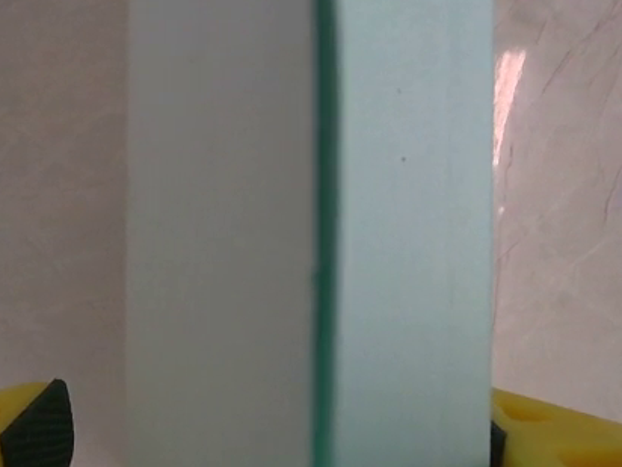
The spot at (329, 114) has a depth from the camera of 6.3 centimetres.
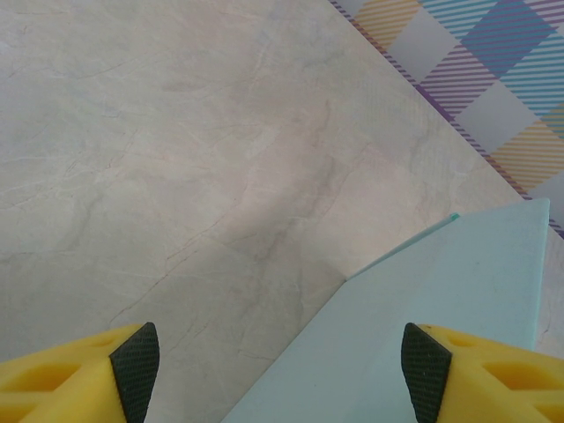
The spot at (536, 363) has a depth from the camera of 6.8 centimetres.
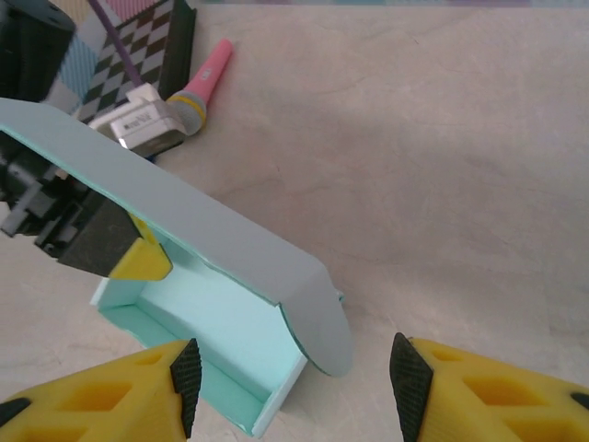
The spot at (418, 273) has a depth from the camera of 27.1 centimetres.
